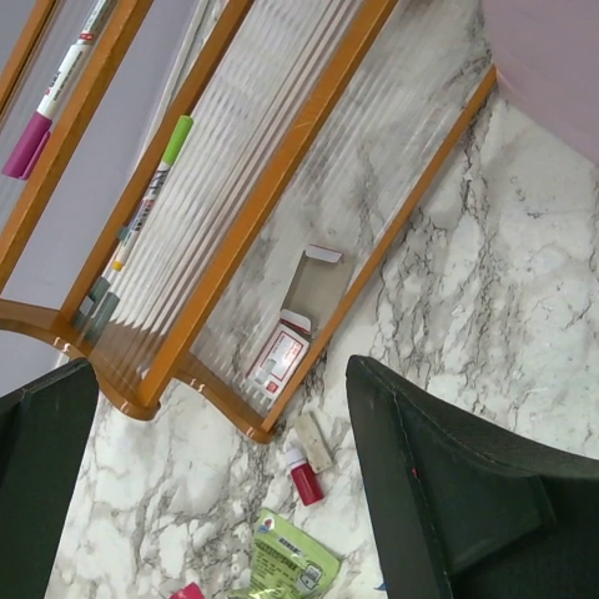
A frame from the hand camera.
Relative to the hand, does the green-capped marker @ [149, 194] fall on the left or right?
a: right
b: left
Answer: b: left
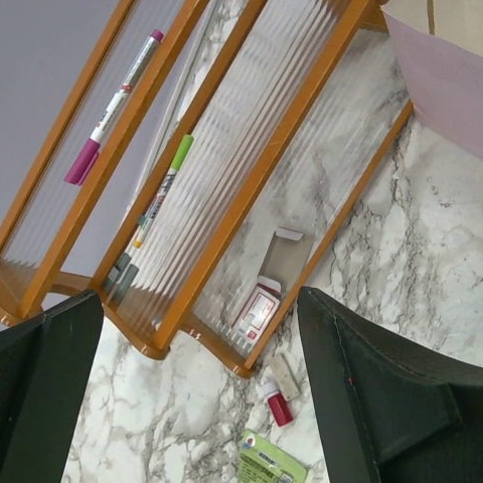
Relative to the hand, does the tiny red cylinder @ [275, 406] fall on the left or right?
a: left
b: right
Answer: b: right
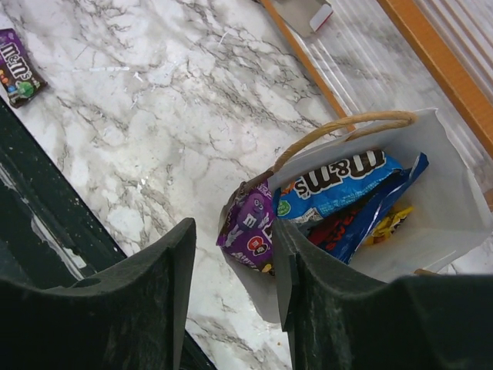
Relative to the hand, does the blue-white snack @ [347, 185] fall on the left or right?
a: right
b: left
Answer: a: right
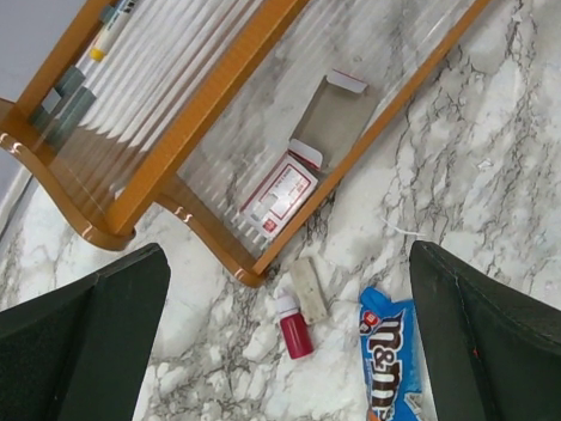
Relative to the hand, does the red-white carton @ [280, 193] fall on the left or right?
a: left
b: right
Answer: a: left
